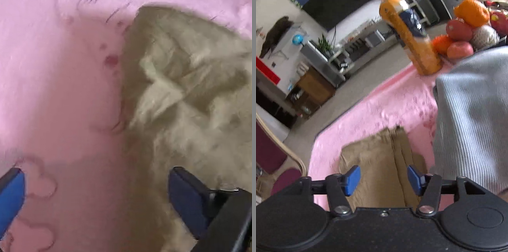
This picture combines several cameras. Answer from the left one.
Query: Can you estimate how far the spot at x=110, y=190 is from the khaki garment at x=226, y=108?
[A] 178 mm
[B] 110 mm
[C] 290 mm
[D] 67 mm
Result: B
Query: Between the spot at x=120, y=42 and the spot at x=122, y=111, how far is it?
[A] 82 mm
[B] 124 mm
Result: A
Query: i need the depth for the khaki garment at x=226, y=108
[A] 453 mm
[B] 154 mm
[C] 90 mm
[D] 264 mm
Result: D
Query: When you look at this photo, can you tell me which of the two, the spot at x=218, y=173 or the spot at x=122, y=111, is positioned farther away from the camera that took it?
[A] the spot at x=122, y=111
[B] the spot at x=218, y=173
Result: A
